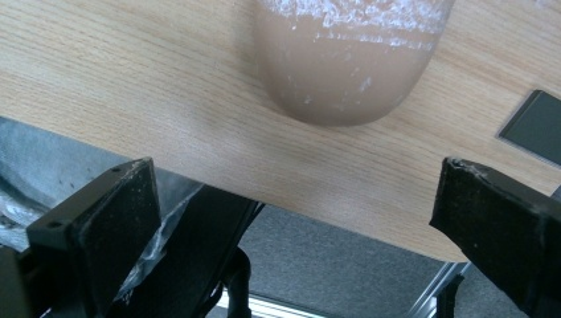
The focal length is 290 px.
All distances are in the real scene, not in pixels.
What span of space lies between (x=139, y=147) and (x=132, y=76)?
0.03m

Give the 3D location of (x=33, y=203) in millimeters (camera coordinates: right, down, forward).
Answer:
(-127, 23, 147)

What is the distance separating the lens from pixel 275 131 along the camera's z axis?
0.12 metres

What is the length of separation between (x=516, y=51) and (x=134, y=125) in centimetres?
14.9

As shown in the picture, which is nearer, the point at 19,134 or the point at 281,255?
the point at 19,134

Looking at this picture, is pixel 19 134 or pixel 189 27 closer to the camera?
pixel 189 27

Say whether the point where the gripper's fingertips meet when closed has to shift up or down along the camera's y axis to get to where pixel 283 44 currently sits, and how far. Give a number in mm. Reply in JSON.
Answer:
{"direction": "up", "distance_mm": 39}

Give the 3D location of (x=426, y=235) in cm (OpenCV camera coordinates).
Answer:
(6.9, 3.6, 13.6)

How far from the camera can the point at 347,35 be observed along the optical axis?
7.8 centimetres

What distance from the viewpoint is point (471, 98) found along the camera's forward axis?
0.363ft

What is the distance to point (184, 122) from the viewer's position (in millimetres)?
117

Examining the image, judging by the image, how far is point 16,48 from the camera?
10.8 cm

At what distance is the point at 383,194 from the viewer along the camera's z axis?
128 mm

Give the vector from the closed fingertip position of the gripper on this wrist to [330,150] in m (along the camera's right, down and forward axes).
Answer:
(0.012, -0.010, 0.008)

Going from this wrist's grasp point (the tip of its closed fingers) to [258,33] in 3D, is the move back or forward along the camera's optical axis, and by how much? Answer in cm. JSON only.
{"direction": "back", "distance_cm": 2.6}

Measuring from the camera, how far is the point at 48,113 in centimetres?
11.7

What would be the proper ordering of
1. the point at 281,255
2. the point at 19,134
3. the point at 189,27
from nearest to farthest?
the point at 189,27 → the point at 19,134 → the point at 281,255

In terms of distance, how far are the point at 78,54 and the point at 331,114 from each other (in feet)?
0.32

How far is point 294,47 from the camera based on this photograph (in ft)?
0.27

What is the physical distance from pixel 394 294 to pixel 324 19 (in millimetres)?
1148

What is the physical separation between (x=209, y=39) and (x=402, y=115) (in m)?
0.08

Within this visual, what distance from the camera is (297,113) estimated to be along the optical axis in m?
0.10

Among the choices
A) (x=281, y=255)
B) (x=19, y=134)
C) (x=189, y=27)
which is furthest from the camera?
(x=281, y=255)

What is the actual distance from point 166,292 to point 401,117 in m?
0.16

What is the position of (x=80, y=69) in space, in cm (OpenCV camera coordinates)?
(-7.7, -3.4, 11.0)

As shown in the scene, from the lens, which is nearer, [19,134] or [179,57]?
[179,57]

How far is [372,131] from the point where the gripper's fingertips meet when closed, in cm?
3.4
